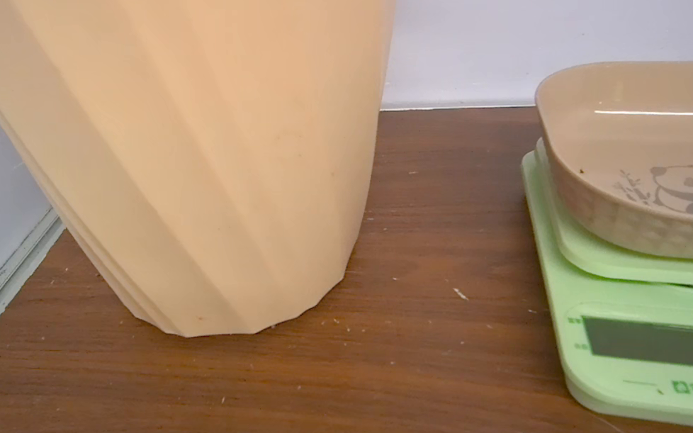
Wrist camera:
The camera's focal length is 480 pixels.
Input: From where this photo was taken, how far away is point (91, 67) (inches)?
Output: 5.3 inches
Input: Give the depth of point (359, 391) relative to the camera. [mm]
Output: 223 millimeters
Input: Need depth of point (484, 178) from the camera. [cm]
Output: 36.2 centimeters
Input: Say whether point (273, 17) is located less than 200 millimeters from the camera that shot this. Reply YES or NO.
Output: YES
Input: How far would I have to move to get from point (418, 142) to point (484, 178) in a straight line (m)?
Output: 0.065 meters
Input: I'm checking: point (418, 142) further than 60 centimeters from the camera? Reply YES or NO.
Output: NO
